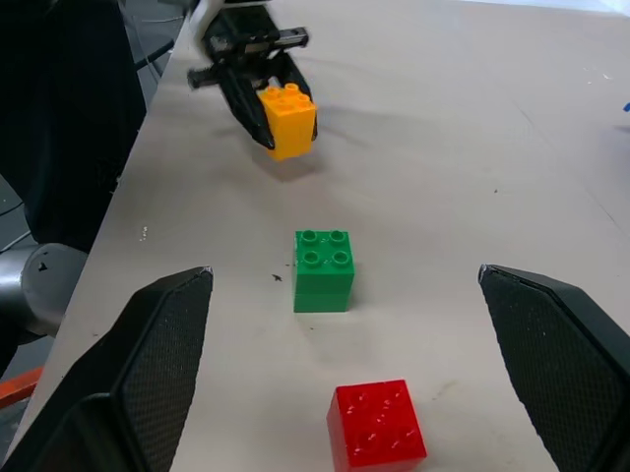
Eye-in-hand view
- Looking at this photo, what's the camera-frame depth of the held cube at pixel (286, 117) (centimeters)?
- 26.8 centimeters from the camera.
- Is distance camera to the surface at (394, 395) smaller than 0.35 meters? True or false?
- true
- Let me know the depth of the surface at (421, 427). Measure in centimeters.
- I'd estimate 17.5 centimeters.
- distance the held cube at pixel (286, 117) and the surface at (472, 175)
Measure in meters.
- The distance is about 0.157 meters.
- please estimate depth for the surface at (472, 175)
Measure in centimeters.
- About 31.3 centimeters.
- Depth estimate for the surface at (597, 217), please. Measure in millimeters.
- It's 290 millimeters away.
